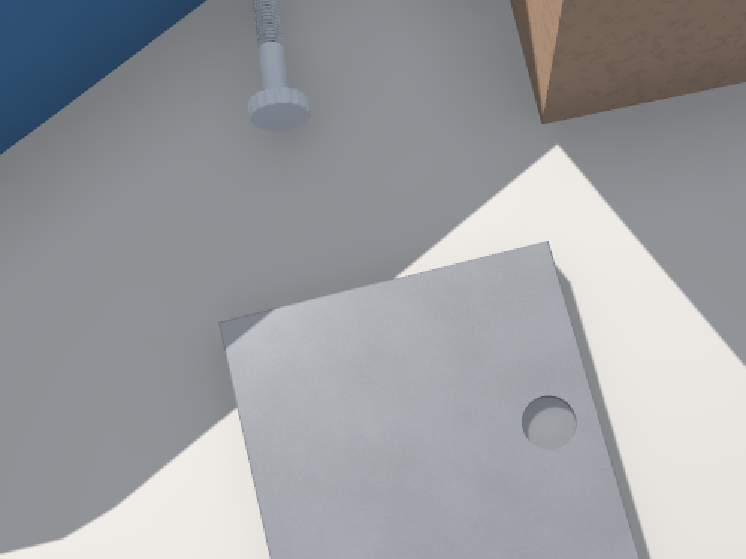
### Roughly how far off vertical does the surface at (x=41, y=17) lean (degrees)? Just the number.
0

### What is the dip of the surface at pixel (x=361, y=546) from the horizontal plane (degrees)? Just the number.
0

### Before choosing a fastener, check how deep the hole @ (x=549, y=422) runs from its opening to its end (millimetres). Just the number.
3

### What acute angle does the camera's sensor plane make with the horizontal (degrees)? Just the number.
18

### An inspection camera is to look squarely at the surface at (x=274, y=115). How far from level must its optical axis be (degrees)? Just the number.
0

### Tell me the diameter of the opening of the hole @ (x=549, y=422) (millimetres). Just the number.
16

